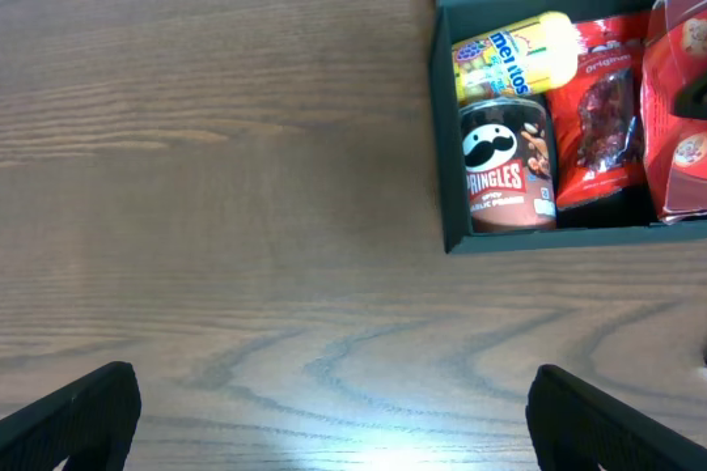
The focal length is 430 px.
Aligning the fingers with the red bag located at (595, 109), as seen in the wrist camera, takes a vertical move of 15 millimetres up.
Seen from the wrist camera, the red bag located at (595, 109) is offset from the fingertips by 212 millimetres right.
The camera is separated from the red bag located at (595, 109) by 336 millimetres.
